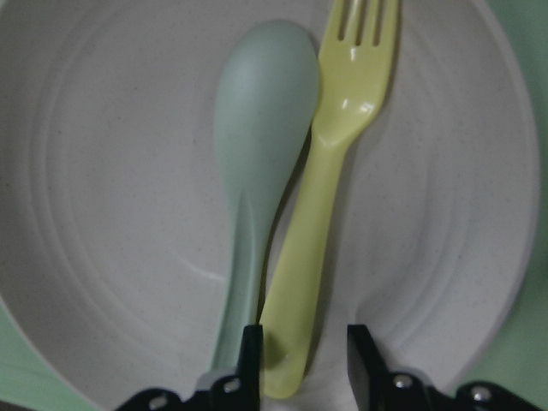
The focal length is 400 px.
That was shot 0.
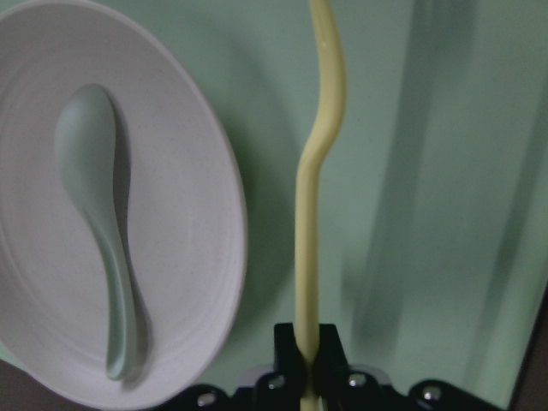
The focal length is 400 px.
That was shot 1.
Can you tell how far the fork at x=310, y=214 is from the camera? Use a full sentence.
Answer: The range from the camera to the fork at x=310, y=214 is 14.4 cm.
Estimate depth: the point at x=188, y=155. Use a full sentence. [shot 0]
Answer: The point at x=188, y=155 is at a depth of 15.6 cm.
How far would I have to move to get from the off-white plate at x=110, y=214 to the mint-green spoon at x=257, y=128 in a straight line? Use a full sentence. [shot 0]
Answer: Measured in 3D, the distance from the off-white plate at x=110, y=214 to the mint-green spoon at x=257, y=128 is 7.6 cm.
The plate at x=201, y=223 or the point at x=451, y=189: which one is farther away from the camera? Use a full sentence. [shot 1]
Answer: Of the plate at x=201, y=223 and the point at x=451, y=189, the more distant from the viewpoint is the plate at x=201, y=223.
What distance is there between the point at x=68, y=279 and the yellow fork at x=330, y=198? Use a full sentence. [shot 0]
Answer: Taking depth into account, the point at x=68, y=279 and the yellow fork at x=330, y=198 are 11.6 cm apart.
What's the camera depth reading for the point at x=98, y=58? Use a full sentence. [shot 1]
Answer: The point at x=98, y=58 lies at roughly 18.7 cm from the camera.
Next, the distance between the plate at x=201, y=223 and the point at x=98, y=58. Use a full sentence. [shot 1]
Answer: The distance from the plate at x=201, y=223 to the point at x=98, y=58 is 9.2 cm.
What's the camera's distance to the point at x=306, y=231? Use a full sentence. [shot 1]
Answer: Measured from the camera, the point at x=306, y=231 is 14.4 cm away.
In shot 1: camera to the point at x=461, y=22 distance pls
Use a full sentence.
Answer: Along the camera's viewing axis, the point at x=461, y=22 is 14.0 cm out.
